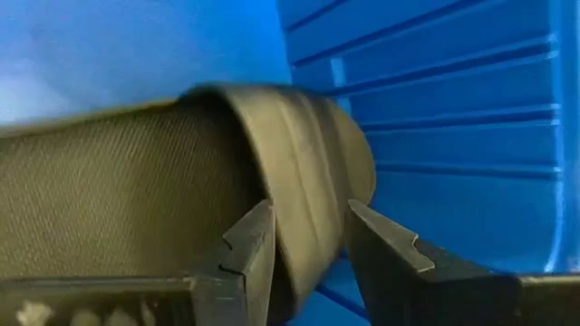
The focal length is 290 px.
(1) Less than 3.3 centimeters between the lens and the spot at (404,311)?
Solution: no
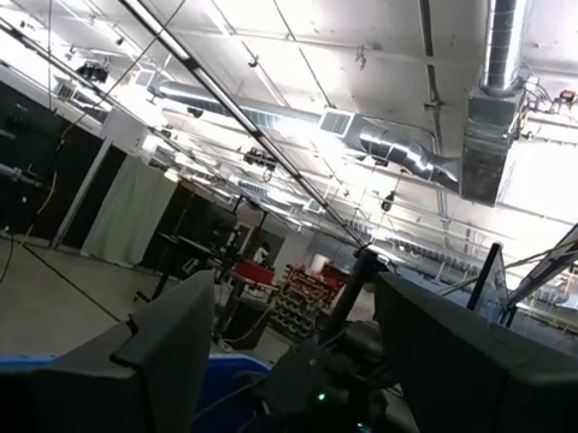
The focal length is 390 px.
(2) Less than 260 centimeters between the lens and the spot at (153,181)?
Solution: no
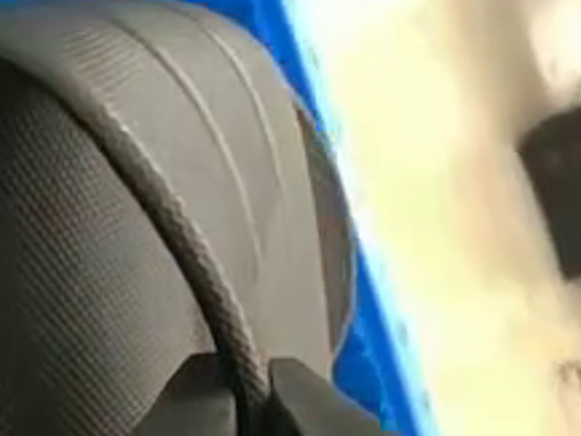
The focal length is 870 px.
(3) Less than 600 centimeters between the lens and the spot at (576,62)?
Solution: yes
